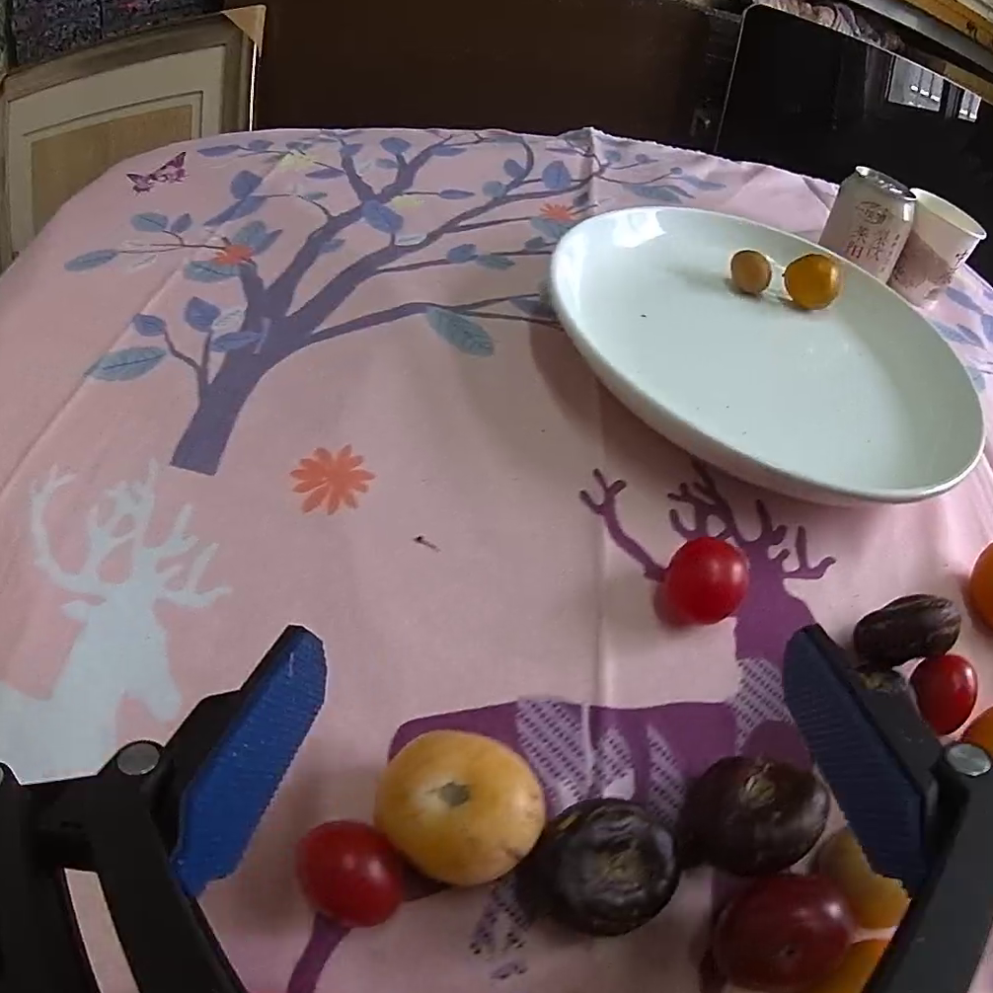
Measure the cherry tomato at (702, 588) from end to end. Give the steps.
Real size ≈ 3.0 cm
Endpoints: (686, 621), (725, 542)
Size in pixels = √((725 - 686)² + (621 - 542)²) = 88 px
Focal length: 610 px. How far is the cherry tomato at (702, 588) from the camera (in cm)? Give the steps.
Distance = focal length · real size / size in pixels = 610 · 3.0 / 88 = 20.8 cm
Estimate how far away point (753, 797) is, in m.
0.149
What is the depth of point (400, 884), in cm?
12.4
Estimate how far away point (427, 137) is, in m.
0.477
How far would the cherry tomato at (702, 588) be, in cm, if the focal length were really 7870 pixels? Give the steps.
Distance = focal length · real size / size in pixels = 7870 · 3.0 / 88 = 268.3 cm
